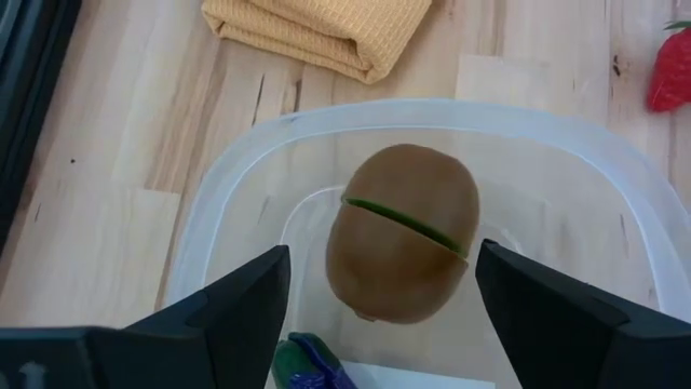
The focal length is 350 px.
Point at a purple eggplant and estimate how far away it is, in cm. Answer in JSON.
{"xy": [308, 369], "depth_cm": 13.1}
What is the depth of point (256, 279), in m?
0.080
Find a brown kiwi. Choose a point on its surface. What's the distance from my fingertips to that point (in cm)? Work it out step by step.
Where the fingertips would meet: pixel (381, 259), depth ≈ 11.0 cm
Brown kiwi: pixel (402, 231), depth ≈ 11.1 cm
Forward = object depth - fingertip depth = 11.1 - 11.0 = 0.1 cm
Right of the fingertips ≈ 0.7 cm
Down from the fingertips ≈ -0.9 cm
Distance = √(forward² + right² + down²) = √(0.1² + 0.7² + (-0.9)²) = 1.1 cm
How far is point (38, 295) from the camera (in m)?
0.181
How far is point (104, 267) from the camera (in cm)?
17.9
